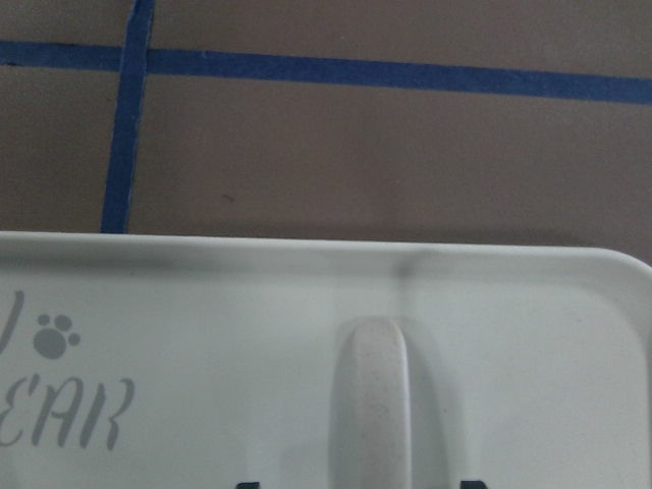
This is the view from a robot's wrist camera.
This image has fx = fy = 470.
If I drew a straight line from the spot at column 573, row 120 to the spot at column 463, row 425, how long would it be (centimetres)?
approx. 11.5 centimetres
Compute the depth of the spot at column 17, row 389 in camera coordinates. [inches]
approx. 6.4 inches
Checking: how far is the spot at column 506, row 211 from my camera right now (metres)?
approx. 0.169 metres
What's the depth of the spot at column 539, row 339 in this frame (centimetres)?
approx. 16.2 centimetres
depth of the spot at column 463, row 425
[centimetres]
approx. 15.9 centimetres
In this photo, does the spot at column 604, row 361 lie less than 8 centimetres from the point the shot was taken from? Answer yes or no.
no
